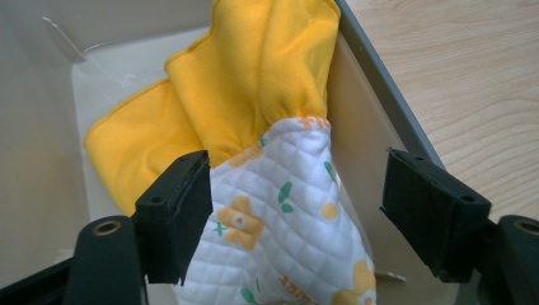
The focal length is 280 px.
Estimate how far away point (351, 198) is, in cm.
19.7
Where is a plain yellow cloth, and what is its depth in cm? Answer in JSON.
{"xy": [245, 81], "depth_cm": 13.8}
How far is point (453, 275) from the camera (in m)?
0.072
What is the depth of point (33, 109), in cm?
16.1
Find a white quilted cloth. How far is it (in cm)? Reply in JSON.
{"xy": [280, 253], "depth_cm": 12.8}
